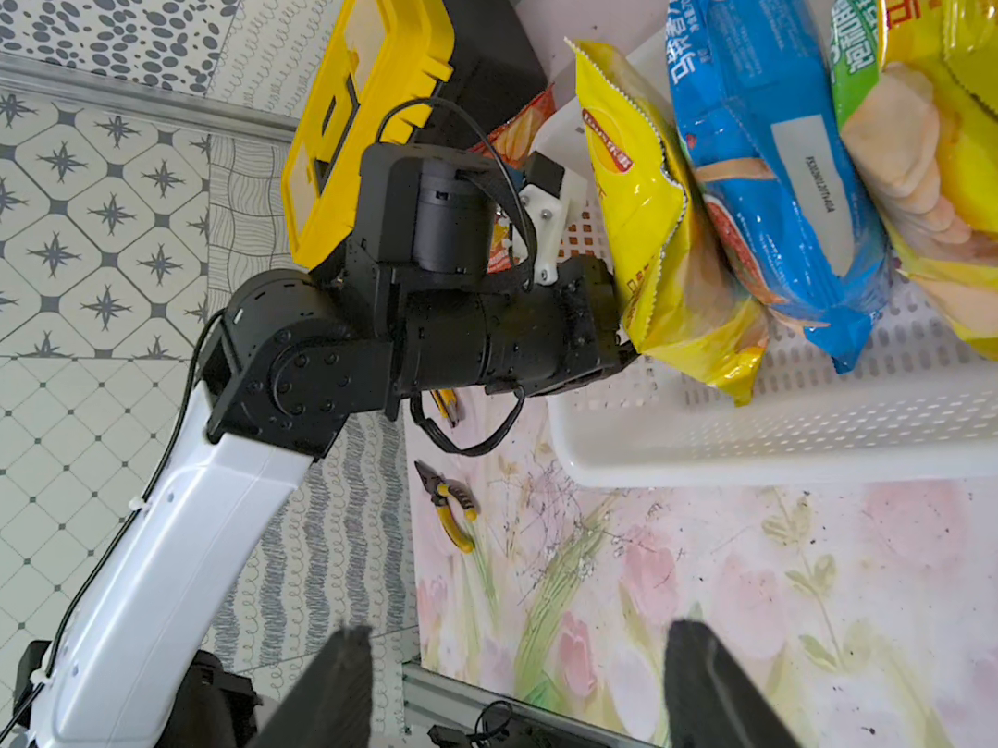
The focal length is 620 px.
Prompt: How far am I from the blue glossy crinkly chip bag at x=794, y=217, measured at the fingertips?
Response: 18.8 cm

